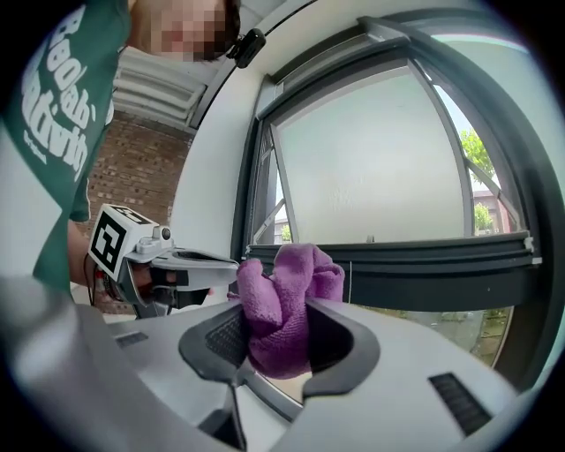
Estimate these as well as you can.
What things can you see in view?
Cloth, gripper jaws, window, person, marker-covered gripper device, brick wall, trees.

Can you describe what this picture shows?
My gripper is holding a crumpled purple cloth in front of a dark-framed window, while a person in a green shirt stands to the left with another gripper device.

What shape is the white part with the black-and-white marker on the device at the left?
It is boxy, like a cube.

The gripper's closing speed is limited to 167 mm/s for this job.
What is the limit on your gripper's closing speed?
My gripper's closing speed is limited to 167 mm/s.

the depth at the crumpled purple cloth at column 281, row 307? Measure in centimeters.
~7.6 cm

